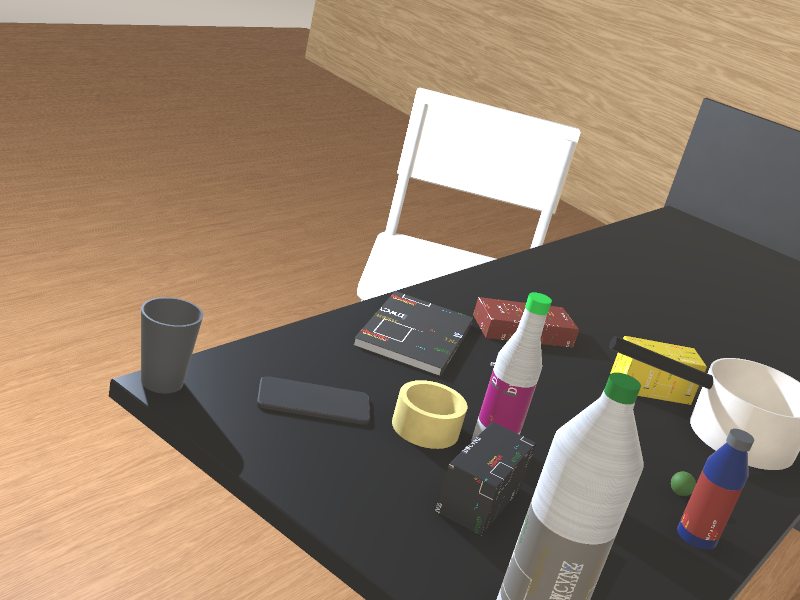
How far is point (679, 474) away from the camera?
132.2cm

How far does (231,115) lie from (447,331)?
347.5cm

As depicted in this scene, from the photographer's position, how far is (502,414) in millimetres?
1278

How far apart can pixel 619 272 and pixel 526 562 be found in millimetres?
1204

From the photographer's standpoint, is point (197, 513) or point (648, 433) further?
point (197, 513)

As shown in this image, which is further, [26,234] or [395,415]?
[26,234]

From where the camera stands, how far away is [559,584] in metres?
0.944

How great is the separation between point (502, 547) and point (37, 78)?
4160 millimetres

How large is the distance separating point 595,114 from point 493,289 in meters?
2.981

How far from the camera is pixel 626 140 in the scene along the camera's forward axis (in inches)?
175.79

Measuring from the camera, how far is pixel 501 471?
45.32 inches

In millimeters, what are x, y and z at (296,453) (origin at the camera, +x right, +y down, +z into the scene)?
(-129, 192, 1214)

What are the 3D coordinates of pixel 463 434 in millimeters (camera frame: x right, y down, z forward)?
(88, 186, 1344)

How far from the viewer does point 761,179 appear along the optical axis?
246.0 cm

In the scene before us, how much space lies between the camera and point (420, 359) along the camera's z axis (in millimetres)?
1480

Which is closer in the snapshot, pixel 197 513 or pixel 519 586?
pixel 519 586

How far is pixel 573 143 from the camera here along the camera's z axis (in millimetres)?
2410
